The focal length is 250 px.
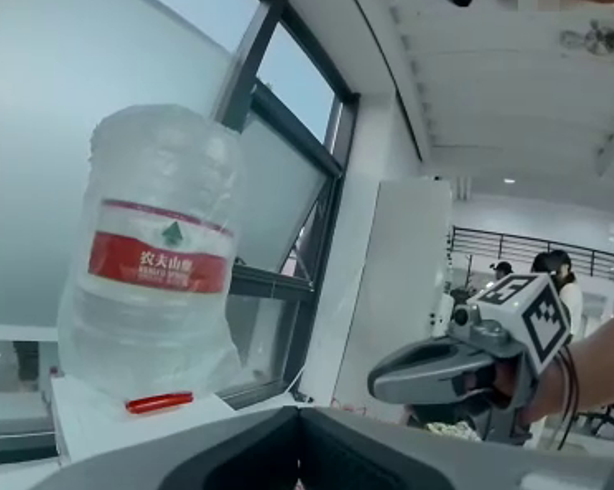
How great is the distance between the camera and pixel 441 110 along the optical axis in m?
2.121

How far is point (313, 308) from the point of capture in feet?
5.170

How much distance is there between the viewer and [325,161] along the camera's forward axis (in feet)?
5.164

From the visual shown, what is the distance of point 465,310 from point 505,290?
4.5 cm

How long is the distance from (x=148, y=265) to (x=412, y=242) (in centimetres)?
137.3

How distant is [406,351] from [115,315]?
1.152 ft

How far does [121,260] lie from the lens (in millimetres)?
272

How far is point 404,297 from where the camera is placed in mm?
1330

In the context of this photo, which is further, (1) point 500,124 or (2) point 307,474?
(1) point 500,124

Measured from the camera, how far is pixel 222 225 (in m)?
0.365

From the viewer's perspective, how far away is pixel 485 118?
1985 millimetres

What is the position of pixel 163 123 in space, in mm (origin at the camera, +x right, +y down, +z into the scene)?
(-194, -174, 307)

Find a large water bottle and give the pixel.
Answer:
(156,265)

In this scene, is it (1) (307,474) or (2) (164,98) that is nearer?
(1) (307,474)

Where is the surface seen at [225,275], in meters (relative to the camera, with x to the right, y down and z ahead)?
(-0.132, 0.048, 0.390)

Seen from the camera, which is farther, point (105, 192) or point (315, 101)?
point (315, 101)

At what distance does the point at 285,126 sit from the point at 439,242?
1.023 m

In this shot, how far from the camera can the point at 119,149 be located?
11.29 inches
